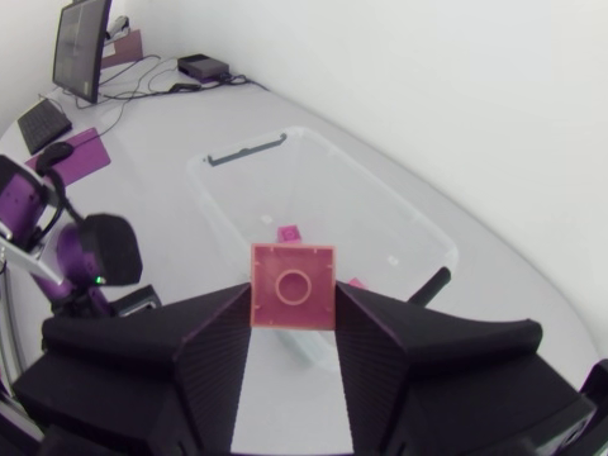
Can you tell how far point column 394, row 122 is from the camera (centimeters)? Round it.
Approximately 64 centimeters.
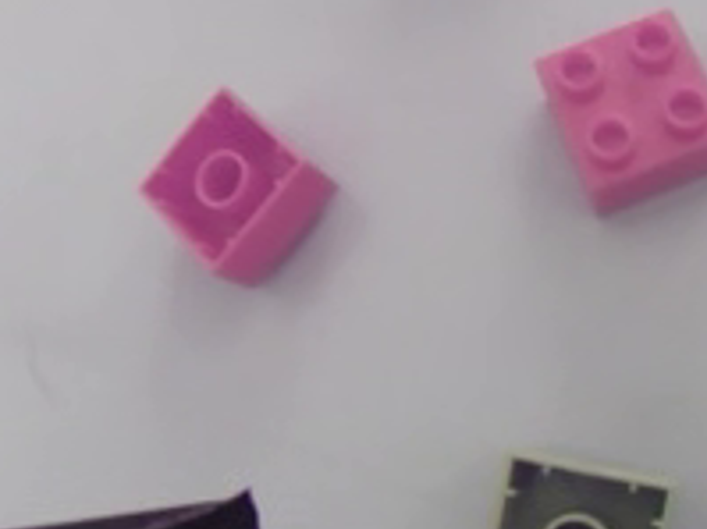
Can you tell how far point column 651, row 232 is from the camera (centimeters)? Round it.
Approximately 16 centimeters.
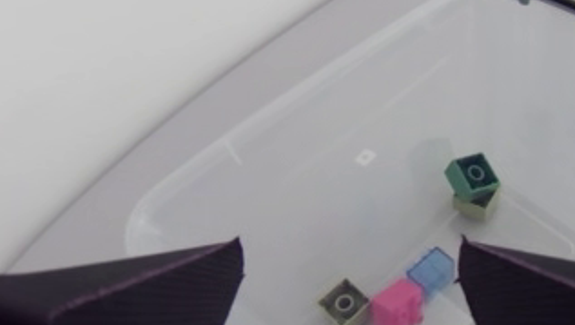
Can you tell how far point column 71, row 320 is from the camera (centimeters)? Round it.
Approximately 5 centimeters.
